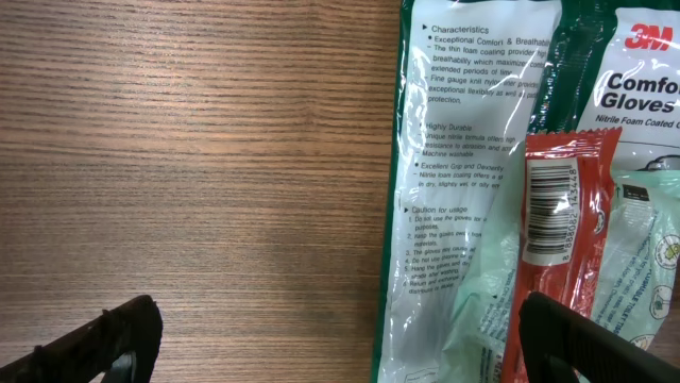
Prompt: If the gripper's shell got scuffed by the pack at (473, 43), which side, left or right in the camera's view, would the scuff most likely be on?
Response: right

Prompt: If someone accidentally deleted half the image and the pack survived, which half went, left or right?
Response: left

